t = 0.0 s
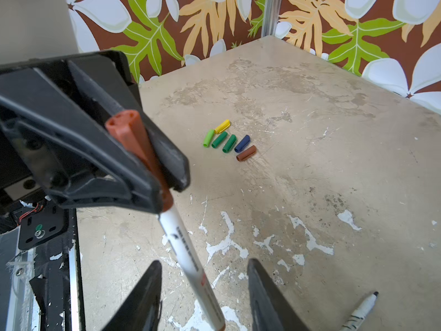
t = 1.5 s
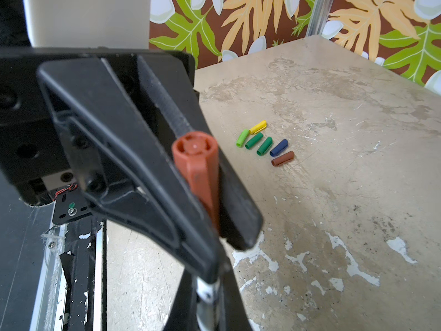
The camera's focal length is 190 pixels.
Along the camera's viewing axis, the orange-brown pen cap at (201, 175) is 4.9 cm out.
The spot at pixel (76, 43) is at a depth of 7.5 cm.
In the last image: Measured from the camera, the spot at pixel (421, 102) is 42.6 cm away.
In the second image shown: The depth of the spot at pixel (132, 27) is 8.5 cm.
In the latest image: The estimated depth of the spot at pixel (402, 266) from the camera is 25.2 cm.
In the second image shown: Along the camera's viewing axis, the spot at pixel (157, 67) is 7.5 cm out.
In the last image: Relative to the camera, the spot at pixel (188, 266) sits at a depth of 5.5 cm.
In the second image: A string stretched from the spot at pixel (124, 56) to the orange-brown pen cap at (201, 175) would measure 6.1 cm.
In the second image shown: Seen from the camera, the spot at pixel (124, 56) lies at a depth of 7.3 cm.
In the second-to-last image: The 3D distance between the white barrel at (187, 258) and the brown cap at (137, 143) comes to 5.8 cm.
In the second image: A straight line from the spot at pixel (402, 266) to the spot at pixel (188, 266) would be 31.6 cm long.
